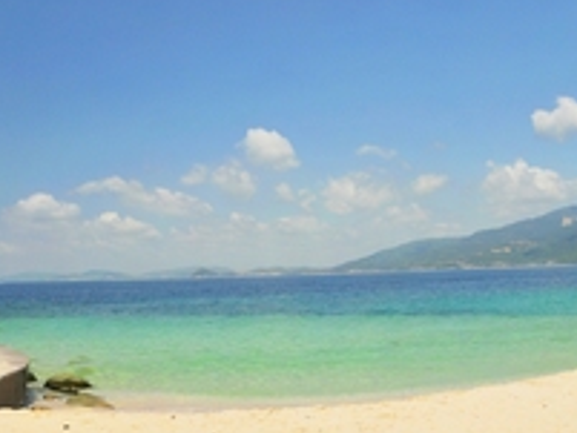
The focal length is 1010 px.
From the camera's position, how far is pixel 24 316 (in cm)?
7311

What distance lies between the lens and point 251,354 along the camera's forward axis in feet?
105

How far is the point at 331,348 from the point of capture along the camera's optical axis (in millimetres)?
32883

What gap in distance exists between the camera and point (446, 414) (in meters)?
15.0

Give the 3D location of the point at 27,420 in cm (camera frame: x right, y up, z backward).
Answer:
(-340, -299, -1678)

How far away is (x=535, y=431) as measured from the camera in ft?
42.1

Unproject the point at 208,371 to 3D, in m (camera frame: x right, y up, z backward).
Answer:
(-1.49, -3.88, -27.25)

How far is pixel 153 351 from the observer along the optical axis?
35667mm

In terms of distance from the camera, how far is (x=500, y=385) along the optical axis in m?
18.6

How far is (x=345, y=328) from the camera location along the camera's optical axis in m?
44.0

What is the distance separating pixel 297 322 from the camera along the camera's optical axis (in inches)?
1994
